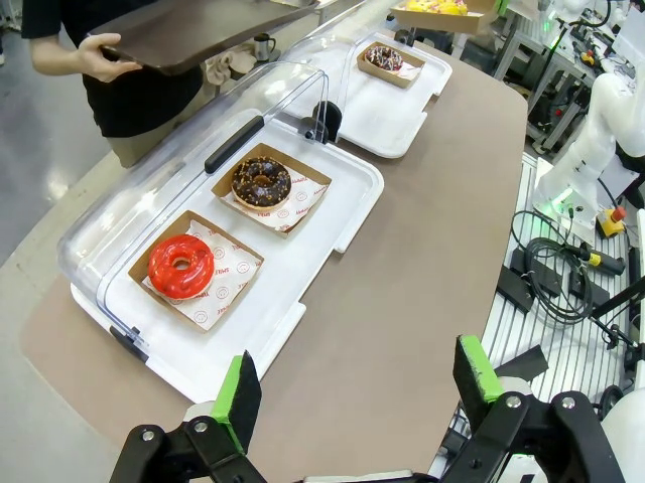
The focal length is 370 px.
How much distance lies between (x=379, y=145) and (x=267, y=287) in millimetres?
348

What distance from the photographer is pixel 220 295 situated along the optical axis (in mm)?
478

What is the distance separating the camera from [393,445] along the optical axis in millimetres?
415

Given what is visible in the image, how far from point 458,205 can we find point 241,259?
391mm

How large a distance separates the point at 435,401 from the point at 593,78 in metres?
2.213

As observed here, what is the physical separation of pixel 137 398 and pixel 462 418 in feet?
1.708

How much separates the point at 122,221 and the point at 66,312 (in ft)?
0.786

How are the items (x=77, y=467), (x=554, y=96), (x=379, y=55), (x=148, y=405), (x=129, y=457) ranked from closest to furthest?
(x=129, y=457)
(x=148, y=405)
(x=379, y=55)
(x=77, y=467)
(x=554, y=96)

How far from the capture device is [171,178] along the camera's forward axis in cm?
34.5

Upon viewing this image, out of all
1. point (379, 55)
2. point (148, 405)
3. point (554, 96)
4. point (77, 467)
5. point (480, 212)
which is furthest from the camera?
point (554, 96)

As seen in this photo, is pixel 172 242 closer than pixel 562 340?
Yes

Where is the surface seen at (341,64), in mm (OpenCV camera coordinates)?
(31, -287, 527)

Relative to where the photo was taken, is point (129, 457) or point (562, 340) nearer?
point (129, 457)

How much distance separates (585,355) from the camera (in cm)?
66.7

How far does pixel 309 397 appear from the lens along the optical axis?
43.3cm

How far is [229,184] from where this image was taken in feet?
1.805

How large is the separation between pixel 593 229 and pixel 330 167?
79.9cm

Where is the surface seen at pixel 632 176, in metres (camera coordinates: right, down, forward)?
(1.863, -0.420, 1.586)

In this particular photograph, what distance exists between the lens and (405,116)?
0.724m

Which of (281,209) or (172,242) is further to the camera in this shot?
(281,209)

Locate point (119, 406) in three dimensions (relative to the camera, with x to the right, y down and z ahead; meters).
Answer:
(-0.259, 0.205, 0.387)

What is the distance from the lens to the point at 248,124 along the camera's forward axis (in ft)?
1.225

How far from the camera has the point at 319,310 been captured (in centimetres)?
49.4
